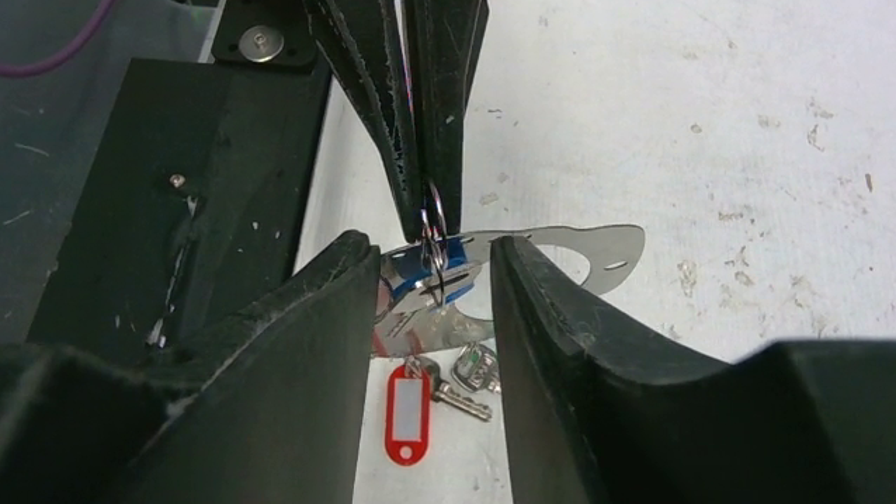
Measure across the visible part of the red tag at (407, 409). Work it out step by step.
Physical size ≈ 4.2 cm
Edge pixels: (404, 465), (409, 378)
Size in pixels = √((409 - 404)² + (465 - 378)²) = 87 px
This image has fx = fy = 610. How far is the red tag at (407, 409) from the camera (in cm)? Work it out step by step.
Distance = focal length × physical size / size in pixels = 610 × 4.2 / 87 = 29.4 cm
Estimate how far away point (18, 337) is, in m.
0.332
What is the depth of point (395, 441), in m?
0.312
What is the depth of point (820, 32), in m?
0.430
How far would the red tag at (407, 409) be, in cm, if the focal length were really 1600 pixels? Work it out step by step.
Distance = focal length × physical size / size in pixels = 1600 × 4.2 / 87 = 77.2 cm
